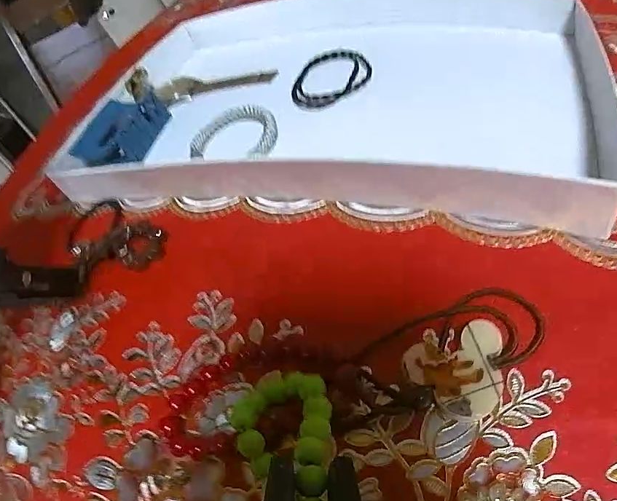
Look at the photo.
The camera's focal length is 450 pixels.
Pixel (469,372): less than 29 centimeters from camera?
yep
pixel (87,424) further than 40 centimeters from cam
nope
How far is pixel (189,51) from where the picture was taken? Reply in plain English.
It's about 39.3 centimeters away.
camera to pixel (490,497) distance pls
Reply in plain English.
The camera is 11.8 centimeters from pixel (490,497).
